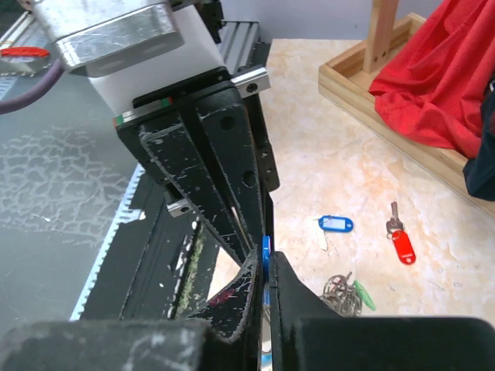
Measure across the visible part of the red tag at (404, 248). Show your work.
Real span ≈ 4.7 cm
Endpoints: (397, 230), (410, 263)
Span in the image = sqrt((410 - 397)^2 + (263 - 230)^2) = 35 px
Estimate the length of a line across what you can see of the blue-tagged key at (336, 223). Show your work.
Real span ≈ 4.8 cm
Endpoints: (318, 222), (353, 225)
Span in the image = sqrt((353 - 318)^2 + (225 - 222)^2) = 35 px
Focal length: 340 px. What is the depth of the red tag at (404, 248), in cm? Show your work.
Distance = focal length * real span / span in the image = 340 * 4.7 / 35 = 45.7 cm
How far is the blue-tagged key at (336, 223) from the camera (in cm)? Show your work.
Distance = focal length * real span / span in the image = 340 * 4.8 / 35 = 46.6 cm
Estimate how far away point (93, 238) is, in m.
0.487
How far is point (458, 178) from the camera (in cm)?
47.0
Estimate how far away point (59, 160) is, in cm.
56.7
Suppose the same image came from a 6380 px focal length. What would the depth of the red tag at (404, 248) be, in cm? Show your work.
Distance = focal length * real span / span in the image = 6380 * 4.7 / 35 = 856.7 cm
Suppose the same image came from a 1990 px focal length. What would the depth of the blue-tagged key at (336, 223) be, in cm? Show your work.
Distance = focal length * real span / span in the image = 1990 * 4.8 / 35 = 272.9 cm
